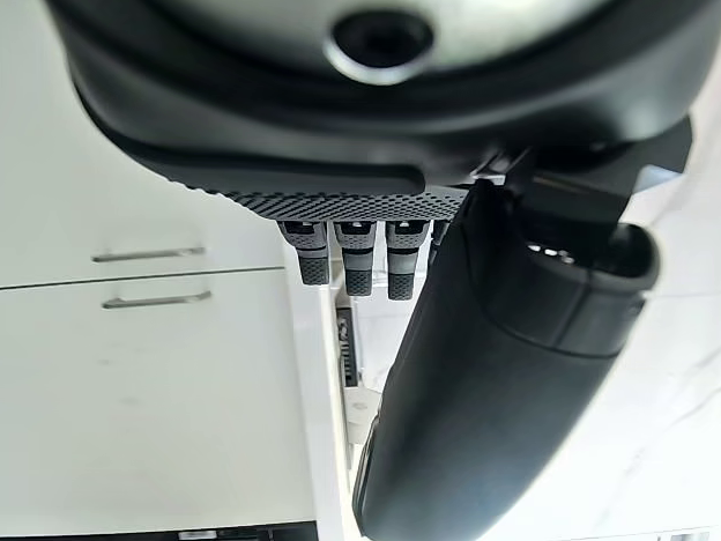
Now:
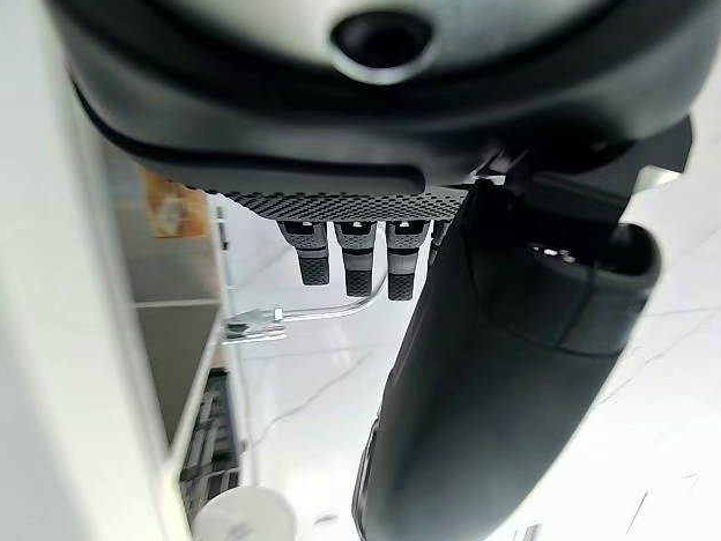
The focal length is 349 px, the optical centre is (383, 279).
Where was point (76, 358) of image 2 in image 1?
hidden
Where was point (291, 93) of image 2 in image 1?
on the gripper
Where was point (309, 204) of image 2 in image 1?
on the gripper
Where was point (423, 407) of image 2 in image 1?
on the gripper
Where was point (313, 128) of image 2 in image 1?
on the gripper
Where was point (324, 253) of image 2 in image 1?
on the gripper
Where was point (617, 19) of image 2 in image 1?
on the gripper
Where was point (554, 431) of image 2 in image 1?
on the gripper
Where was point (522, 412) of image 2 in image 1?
on the gripper
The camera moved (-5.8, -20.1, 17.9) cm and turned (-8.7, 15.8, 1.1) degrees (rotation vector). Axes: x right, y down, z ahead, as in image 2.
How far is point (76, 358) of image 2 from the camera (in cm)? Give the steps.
In image 1: hidden, so can't triangulate
Depth ≈ 22.2 cm
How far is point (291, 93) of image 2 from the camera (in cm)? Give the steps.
In image 1: it moves with the camera, so can't triangulate
Depth ≈ 5.0 cm
